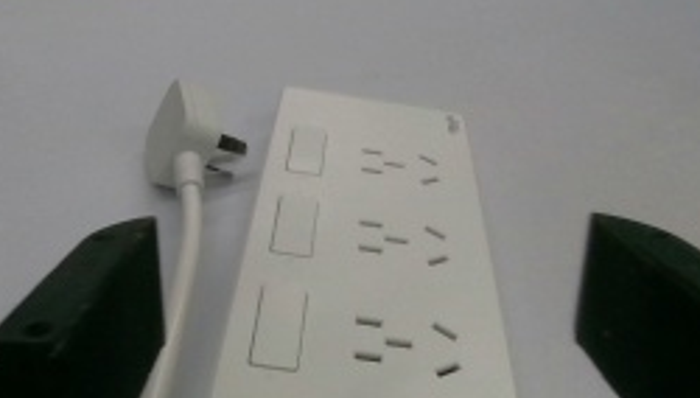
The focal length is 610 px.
### What depth would a depth sensor at the camera report for point x=539, y=382?
A: 8 inches
B: 13 inches
A

### Please tell me the depth of point x=40, y=68 as seen from the camera.
A: 7 inches
B: 12 inches
C: 4 inches
B

### is point x=348, y=77 closer than 7 inches to the camera
A: No
B: Yes
A

### Where along the depth axis is point x=457, y=250, counting from the camera?
A: 3 inches
B: 5 inches
C: 13 inches
D: 8 inches
D

### Tell me how far into the scene point x=505, y=99 sits, measured from the camera.
A: 8 inches
B: 14 inches
B

### Next: point x=208, y=141 or point x=687, y=107, which is closer to the camera?
A: point x=208, y=141
B: point x=687, y=107
A

